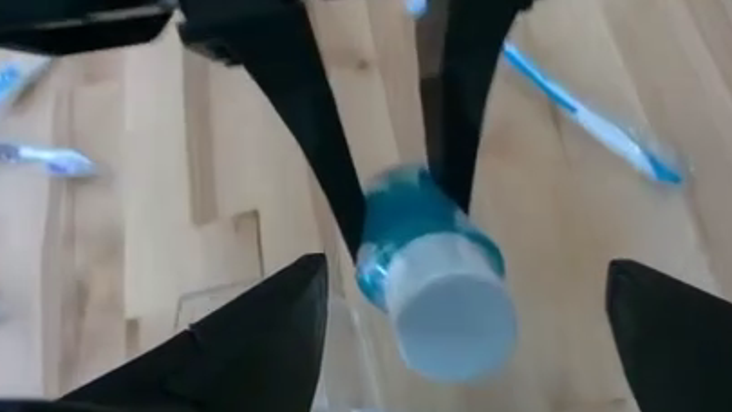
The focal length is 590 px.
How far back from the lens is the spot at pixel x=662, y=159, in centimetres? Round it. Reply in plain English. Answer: The spot at pixel x=662, y=159 is at a depth of 28 centimetres.
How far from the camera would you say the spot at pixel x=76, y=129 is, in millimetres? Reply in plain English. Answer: The range from the camera to the spot at pixel x=76, y=129 is 412 millimetres.
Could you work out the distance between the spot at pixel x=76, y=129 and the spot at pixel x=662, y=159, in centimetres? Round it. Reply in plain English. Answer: In the real scene, the spot at pixel x=76, y=129 and the spot at pixel x=662, y=159 are separated by 37 centimetres, point to point.
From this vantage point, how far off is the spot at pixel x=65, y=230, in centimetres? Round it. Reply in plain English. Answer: Relative to the camera, the spot at pixel x=65, y=230 sits at a depth of 38 centimetres.
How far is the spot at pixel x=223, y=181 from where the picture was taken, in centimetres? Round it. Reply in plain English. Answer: From the lens, the spot at pixel x=223, y=181 is about 36 centimetres away.
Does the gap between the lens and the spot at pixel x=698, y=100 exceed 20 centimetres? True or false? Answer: true
